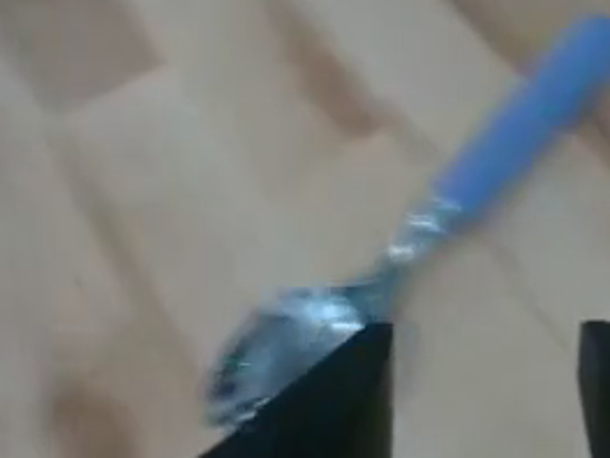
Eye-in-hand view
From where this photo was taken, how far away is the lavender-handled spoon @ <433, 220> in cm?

20.4

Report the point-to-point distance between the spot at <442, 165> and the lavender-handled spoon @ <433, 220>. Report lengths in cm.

2.0

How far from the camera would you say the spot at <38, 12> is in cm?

27.2

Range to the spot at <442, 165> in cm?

21.5

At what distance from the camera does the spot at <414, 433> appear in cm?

18.3

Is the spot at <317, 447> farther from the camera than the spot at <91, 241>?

No.

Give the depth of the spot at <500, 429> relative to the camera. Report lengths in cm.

17.9

